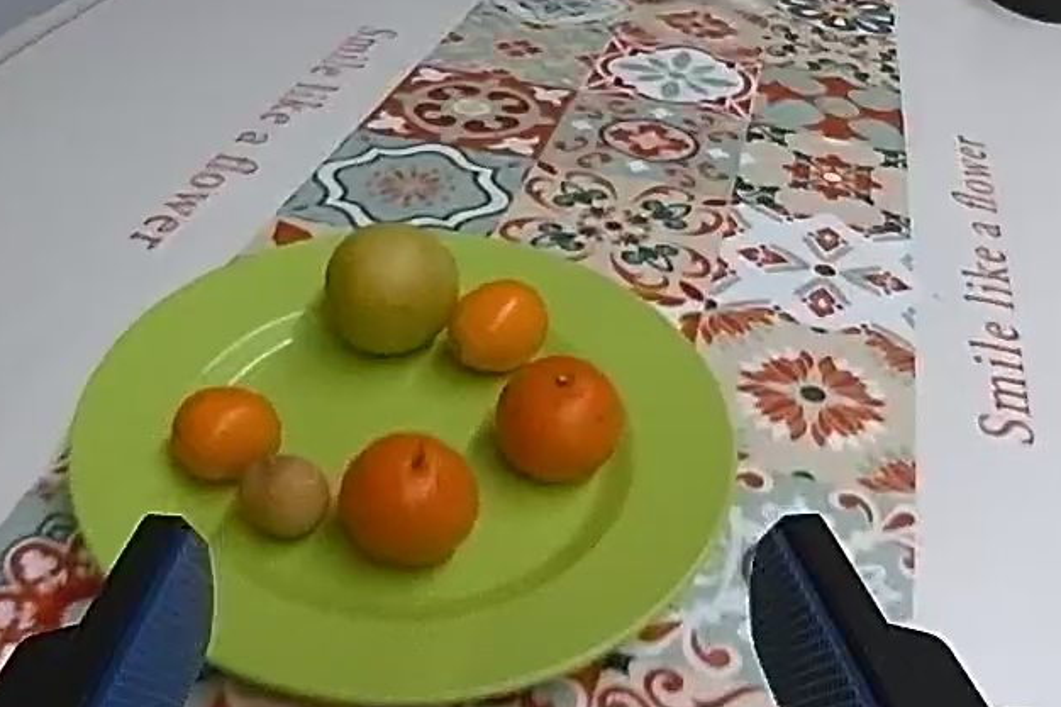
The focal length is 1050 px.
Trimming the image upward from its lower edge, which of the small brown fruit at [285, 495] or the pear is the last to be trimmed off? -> the pear
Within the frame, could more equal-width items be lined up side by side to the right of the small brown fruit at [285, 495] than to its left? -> yes
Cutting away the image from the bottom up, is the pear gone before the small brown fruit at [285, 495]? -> no
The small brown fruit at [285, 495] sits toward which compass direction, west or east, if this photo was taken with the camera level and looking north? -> west
